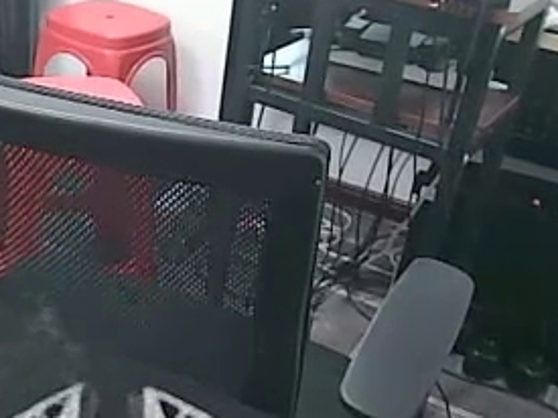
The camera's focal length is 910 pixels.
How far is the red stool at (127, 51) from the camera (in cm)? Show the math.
Physical span: about 28.8 cm
Opposite edges: (44, 28), (175, 64)
Apparent span = sqrt((175 - 44)^2 + (64 - 28)^2) = 136 px
Depth = focal length * physical span / apparent span = 910 * 28.8 / 136 = 192.7 cm
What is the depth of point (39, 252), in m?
0.548
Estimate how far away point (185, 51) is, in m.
2.025
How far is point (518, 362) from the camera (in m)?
1.533
